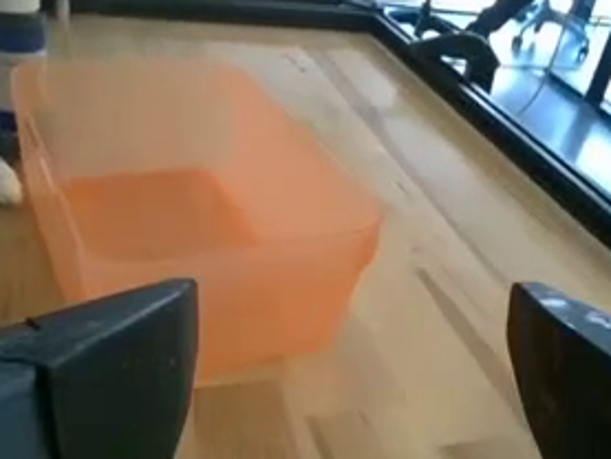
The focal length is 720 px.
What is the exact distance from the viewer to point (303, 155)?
1.153ft

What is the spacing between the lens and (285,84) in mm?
575

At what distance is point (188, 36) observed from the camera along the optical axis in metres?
0.634

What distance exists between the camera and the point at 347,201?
1.040 feet

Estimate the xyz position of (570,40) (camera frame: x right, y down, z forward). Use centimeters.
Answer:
(135.4, -96.5, 360.4)

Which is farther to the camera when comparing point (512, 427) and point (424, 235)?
point (424, 235)

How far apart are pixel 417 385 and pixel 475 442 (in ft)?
0.112

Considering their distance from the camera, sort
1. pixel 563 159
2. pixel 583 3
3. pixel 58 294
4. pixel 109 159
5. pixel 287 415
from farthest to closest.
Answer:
1. pixel 583 3
2. pixel 563 159
3. pixel 109 159
4. pixel 58 294
5. pixel 287 415

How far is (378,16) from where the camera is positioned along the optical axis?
2.389 ft

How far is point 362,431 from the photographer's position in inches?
11.01

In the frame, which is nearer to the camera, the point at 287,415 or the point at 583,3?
the point at 287,415

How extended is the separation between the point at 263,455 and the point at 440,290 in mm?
145

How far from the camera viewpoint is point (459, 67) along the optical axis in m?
0.646

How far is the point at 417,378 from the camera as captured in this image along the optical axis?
1.019ft

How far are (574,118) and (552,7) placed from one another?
95.4cm

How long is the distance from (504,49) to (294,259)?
142.48 inches

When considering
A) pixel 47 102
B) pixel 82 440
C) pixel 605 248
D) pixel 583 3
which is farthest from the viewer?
pixel 583 3

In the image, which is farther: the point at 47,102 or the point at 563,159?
the point at 563,159

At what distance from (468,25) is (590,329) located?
3.435 m

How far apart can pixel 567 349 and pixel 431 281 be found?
0.290 meters

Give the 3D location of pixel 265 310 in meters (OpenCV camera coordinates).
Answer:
(-0.015, 0.031, 0.278)

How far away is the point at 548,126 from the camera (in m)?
2.832

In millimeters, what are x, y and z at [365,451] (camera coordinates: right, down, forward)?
(22, 82, 272)
